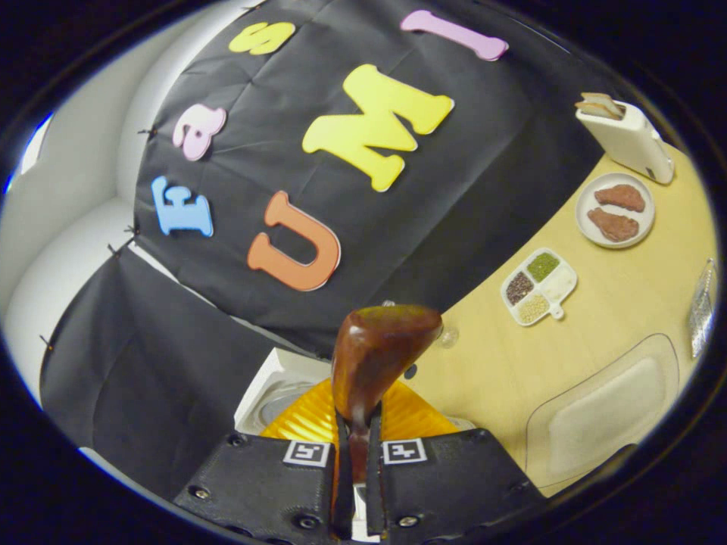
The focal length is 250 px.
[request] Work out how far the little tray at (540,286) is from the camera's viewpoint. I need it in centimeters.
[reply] About 41 cm.
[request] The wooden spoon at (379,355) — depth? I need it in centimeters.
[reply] About 7 cm.
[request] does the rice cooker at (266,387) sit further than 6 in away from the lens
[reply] Yep.
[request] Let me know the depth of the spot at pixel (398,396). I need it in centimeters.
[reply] About 11 cm.
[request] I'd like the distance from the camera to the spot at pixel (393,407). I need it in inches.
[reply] About 4 in.
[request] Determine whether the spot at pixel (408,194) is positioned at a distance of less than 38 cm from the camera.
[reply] Nope.
